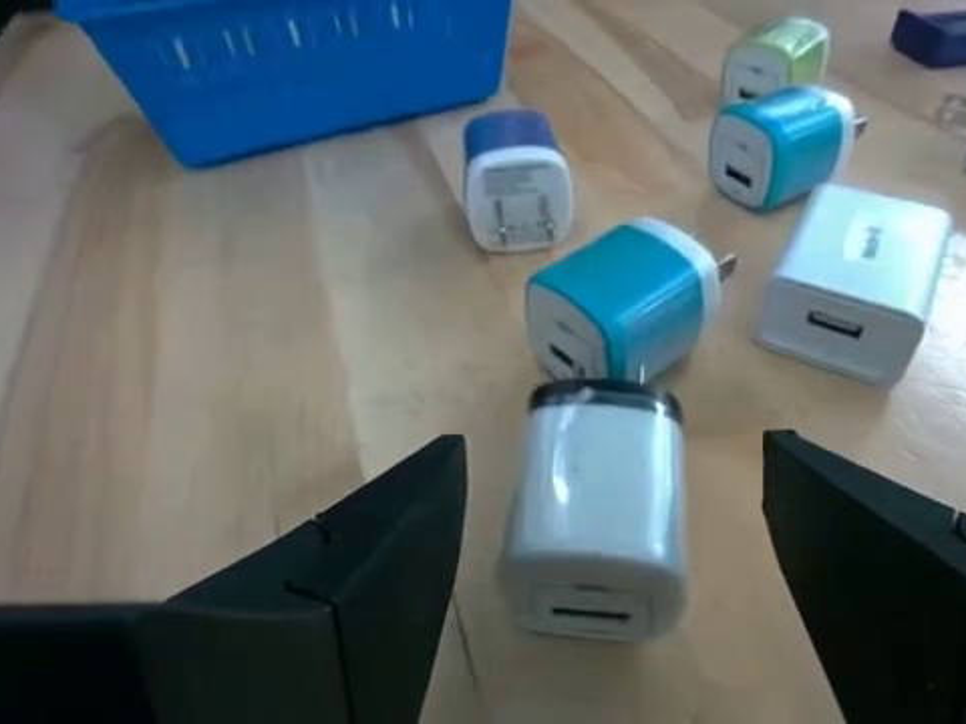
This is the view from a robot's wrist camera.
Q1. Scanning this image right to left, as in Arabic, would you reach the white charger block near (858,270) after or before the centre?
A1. before

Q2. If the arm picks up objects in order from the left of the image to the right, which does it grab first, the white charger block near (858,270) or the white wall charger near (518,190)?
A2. the white wall charger

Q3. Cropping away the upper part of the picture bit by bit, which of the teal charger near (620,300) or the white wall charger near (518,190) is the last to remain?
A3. the teal charger

